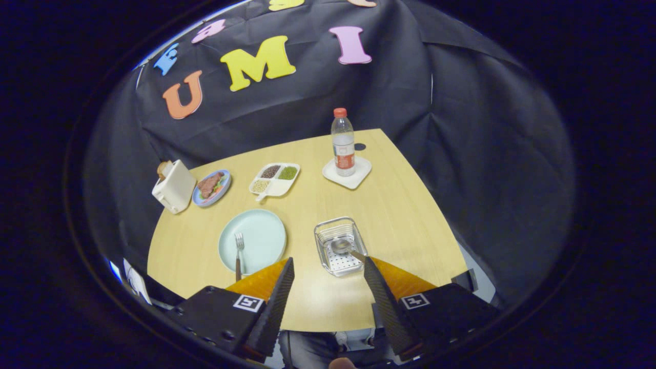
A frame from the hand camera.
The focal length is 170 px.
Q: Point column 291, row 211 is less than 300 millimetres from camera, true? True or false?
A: false
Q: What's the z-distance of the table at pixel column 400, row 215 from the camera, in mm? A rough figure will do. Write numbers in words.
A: three hundred seventy-six millimetres
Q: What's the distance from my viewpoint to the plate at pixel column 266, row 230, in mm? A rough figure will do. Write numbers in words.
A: three hundred eighty-six millimetres
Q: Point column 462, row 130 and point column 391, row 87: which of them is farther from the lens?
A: point column 391, row 87
